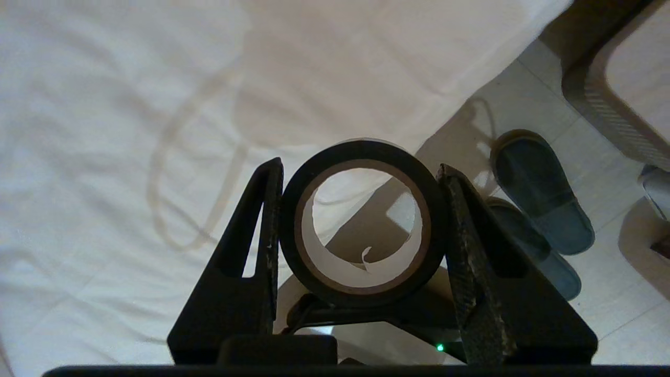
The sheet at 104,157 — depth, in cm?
about 19.8 centimeters

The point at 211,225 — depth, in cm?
about 19.9 centimeters

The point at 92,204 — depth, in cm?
about 21.0 centimeters

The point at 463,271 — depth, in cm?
about 7.5 centimeters

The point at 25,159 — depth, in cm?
about 21.2 centimeters

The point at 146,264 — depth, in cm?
about 21.8 centimeters

